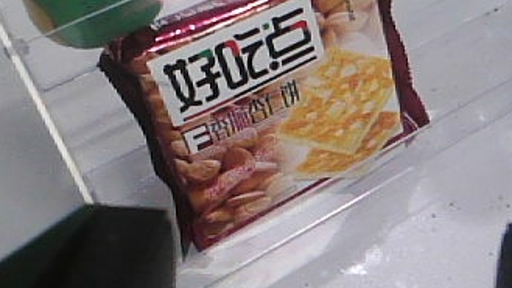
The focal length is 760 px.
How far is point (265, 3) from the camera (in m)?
0.35
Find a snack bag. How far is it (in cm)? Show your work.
Position in the image: (260, 92)
Endpoints: (151, 149), (396, 31)
Size in pixels = √((396 - 151)² + (149 - 31)²) = 272 px
Real size ≈ 13.6 cm
Depth = focal length × real size / size in pixels = 760 × 13.6 / 272 = 38.0 cm
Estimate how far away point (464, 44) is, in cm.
50.0
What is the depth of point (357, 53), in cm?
38.0
